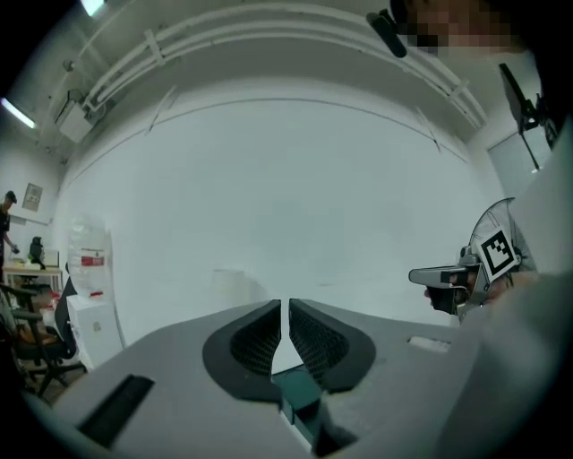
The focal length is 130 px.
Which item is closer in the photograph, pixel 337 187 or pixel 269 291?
pixel 269 291

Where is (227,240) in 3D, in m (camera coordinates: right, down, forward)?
(-0.247, 0.045, 0.549)

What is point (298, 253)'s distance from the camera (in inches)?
21.37

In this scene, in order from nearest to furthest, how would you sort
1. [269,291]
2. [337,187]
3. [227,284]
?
[227,284]
[269,291]
[337,187]

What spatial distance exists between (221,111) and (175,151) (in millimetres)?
409

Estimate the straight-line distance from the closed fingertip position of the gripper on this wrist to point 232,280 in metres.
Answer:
0.358

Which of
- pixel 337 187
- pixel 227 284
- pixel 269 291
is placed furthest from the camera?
pixel 337 187

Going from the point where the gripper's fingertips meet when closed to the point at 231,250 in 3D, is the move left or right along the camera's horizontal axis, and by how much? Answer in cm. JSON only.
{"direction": "left", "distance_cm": 23.7}

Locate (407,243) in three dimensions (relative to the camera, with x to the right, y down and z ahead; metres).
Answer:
(0.622, 0.068, 0.551)

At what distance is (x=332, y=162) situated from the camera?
622 mm

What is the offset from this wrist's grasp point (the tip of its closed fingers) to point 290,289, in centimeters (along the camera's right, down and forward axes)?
(1.0, 18.3, 40.6)

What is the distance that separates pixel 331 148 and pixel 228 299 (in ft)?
2.704

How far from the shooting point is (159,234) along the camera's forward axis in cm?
55.0

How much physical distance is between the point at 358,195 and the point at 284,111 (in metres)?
0.690

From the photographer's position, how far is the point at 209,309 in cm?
49.2

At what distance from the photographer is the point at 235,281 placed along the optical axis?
0.404 m

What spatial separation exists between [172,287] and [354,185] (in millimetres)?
1009

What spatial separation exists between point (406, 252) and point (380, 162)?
510 millimetres

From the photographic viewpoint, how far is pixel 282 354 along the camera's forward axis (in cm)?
45.0

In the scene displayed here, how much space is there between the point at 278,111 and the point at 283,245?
2.690ft

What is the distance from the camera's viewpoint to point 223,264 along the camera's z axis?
53.0 cm

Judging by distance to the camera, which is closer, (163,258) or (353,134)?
(163,258)

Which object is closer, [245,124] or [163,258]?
[163,258]

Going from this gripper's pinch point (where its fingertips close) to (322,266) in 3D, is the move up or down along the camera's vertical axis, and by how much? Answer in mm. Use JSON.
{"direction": "down", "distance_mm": 96}

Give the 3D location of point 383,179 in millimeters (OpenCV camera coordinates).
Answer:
(527, -272, 612)

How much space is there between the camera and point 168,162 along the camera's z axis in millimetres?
625

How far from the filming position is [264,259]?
53.7cm
